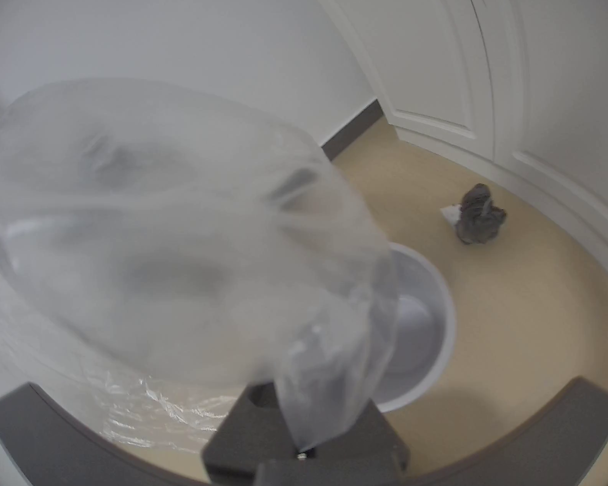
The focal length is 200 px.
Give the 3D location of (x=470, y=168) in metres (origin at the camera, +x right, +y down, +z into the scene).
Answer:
(0.479, -0.204, 0.441)

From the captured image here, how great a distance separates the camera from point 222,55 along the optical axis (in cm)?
45.4

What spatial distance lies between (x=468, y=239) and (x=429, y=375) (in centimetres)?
31.8

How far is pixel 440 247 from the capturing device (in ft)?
1.411

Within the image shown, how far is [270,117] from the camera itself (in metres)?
0.657

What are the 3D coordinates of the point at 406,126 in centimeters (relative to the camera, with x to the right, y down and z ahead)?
(33.8, -37.5, 54.0)

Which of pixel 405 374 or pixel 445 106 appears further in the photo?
pixel 445 106

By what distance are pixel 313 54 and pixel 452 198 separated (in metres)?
0.690

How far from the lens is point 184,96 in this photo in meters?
0.498

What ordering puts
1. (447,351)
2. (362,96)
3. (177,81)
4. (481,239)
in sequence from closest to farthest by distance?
(447,351) → (481,239) → (177,81) → (362,96)

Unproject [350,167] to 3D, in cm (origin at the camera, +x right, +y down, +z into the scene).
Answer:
(19.3, -30.9, 76.8)

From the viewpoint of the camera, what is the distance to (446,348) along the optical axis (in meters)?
0.169

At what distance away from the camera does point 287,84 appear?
59.2 centimetres

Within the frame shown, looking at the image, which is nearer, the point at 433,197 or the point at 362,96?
the point at 433,197

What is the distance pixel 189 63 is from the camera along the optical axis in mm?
432

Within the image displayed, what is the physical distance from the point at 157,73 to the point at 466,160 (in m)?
0.990

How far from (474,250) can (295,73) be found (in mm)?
792

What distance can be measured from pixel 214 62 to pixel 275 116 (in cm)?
29.7

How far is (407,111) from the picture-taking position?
0.477 m

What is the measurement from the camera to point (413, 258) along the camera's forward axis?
0.773 feet

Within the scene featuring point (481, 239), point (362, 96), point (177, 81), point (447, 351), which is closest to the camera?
point (447, 351)

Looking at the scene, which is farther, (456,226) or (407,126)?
(407,126)

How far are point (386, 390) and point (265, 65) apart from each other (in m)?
0.907
